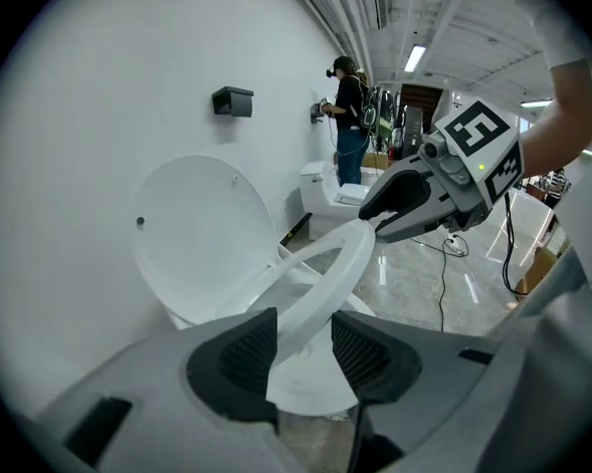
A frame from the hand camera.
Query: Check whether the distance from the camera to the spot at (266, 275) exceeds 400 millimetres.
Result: yes
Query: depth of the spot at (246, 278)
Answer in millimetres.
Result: 456 millimetres
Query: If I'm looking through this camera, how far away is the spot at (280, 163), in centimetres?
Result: 109.4 centimetres
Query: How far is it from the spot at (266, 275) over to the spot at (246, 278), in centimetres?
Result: 6.6 centimetres
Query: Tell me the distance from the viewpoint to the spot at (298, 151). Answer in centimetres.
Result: 126.7 centimetres
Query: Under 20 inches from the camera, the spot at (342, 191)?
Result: no
